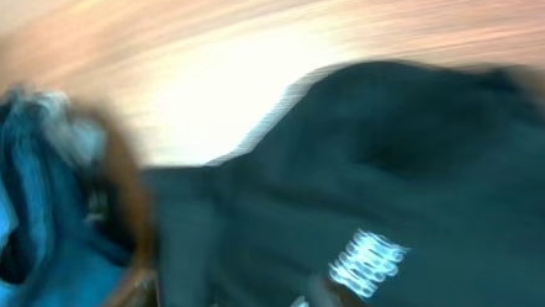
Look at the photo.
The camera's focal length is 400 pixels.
range to point (x=363, y=58) (m) = 0.28
point (x=485, y=77) camera distance (m) = 0.24
point (x=89, y=86) distance from viewpoint (m) = 0.49
point (x=61, y=274) distance to camera (m) = 0.35
measured depth of point (x=279, y=41) (m) = 0.32
measured depth of point (x=79, y=234) (m) = 0.34
